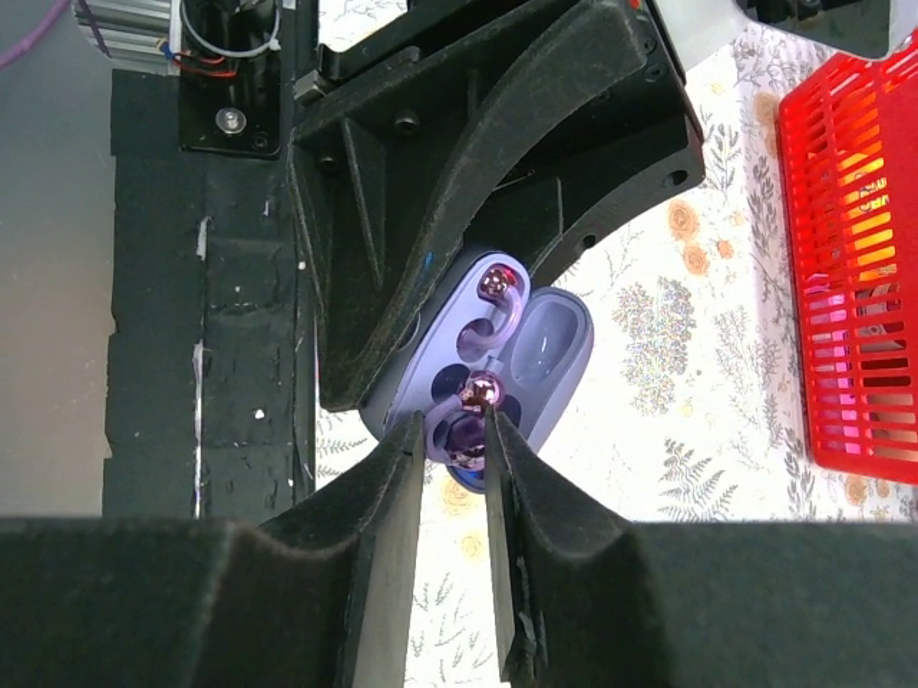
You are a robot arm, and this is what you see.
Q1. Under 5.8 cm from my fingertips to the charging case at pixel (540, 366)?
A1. yes

